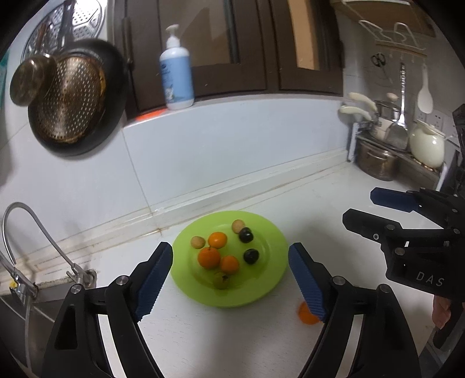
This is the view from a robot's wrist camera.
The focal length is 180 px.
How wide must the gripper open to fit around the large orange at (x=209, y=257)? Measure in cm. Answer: I'd put it at 3.9 centimetres.
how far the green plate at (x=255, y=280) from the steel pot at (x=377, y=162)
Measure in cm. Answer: Close to 56.4 centimetres.
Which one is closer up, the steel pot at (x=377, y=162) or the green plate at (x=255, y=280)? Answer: Pretty sure it's the green plate.
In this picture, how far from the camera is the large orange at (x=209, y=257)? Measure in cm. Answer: That's 28.3 centimetres.
